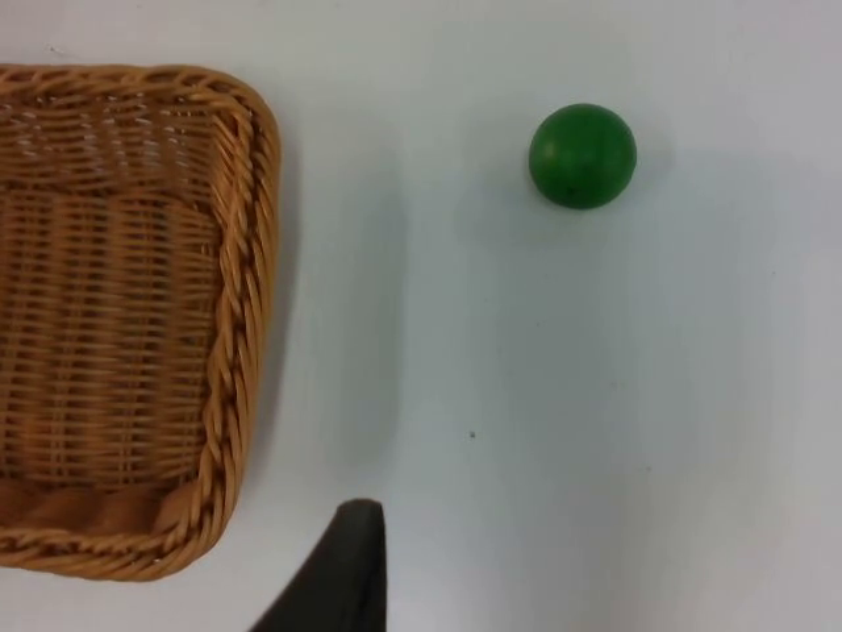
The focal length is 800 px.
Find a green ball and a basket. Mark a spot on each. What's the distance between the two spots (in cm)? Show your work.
Green ball: at (583, 152), depth ~ 33.0 cm
Basket: at (138, 171), depth ~ 35.0 cm
Offset in the image plane ~ 18.9 cm
Depth offset = 35.0 - 33.0 = 2.0 cm
Straight-line distance = sqrt(offset in the image plane**2 + depth offset**2) = sqrt(18.9**2 + 2.0**2) = 19.0 cm
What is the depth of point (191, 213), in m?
0.35
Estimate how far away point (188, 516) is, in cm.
27.0
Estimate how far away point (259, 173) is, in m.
0.31
